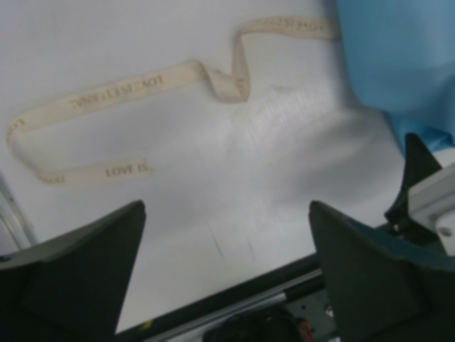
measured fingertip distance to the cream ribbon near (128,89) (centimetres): 25.8
